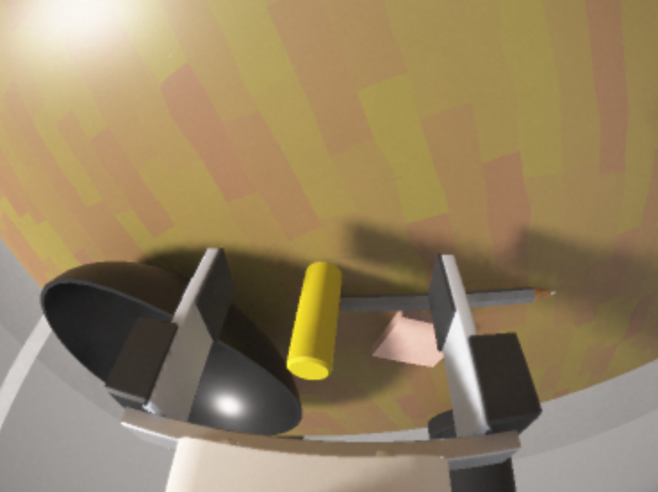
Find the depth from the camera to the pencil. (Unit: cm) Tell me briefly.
I'd say 17.7 centimeters.
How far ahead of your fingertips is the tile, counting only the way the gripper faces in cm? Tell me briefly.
Estimated 3.2 centimeters.
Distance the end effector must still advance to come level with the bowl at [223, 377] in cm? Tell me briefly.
3.4 centimeters or so.
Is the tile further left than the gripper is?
No
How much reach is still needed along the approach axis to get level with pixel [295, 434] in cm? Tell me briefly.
5.2 centimeters or so.
